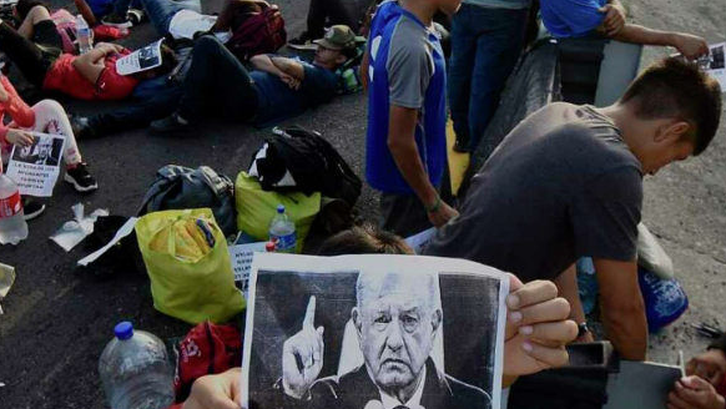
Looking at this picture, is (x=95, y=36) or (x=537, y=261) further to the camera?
(x=95, y=36)

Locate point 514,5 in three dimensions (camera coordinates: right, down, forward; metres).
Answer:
(0.94, -1.24, 4.60)

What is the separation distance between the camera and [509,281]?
5.15 ft

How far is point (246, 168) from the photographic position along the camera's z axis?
5.60 m

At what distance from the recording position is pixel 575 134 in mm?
2244

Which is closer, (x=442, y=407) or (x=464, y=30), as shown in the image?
(x=442, y=407)

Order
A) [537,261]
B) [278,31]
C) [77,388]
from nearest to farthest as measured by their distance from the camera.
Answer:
[537,261] < [77,388] < [278,31]

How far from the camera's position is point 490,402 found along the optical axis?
4.97ft

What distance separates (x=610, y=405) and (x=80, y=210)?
13.3 feet

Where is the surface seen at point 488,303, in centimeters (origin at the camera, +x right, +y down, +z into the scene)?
(25, 19, 154)

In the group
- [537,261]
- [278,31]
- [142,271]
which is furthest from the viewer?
[278,31]

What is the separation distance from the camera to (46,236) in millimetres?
4896

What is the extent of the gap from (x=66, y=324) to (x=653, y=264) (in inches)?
121

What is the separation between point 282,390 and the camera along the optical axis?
146 cm

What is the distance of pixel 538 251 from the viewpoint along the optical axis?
7.72ft

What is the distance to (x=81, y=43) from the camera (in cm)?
672

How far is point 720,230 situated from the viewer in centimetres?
529

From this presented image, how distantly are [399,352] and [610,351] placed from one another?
0.67 m

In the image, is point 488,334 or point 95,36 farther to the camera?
point 95,36

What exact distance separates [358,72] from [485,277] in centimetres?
512

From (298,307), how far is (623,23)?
361 cm

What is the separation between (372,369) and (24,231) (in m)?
3.99

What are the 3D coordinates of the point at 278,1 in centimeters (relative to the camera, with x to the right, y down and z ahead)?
(-97, -233, 849)
